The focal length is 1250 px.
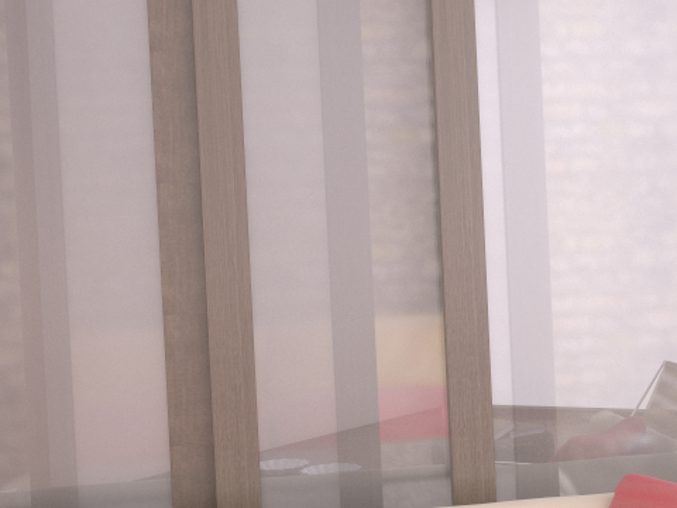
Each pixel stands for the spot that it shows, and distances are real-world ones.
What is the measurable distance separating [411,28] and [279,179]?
47 cm

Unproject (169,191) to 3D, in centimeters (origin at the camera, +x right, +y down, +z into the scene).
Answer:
(-38, -14, 291)

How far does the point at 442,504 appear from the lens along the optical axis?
2.93 m

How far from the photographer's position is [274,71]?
2897 millimetres

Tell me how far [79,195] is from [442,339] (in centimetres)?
89

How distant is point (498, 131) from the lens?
2886 mm

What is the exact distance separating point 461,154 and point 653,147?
0.47m

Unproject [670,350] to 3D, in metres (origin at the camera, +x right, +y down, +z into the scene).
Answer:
(0.79, 0.23, 2.92)

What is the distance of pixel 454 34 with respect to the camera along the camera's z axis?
113 inches

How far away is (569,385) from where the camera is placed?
290 cm

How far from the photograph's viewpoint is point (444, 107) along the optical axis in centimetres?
286

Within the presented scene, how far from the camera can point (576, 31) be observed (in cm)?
290

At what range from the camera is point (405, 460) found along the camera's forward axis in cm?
292

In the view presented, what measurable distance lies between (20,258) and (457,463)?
42.9 inches

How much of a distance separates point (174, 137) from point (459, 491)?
3.42 feet

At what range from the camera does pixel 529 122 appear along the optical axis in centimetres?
289

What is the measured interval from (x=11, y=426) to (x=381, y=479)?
0.84 m

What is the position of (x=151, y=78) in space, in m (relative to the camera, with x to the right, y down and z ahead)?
(-0.42, -0.40, 2.91)
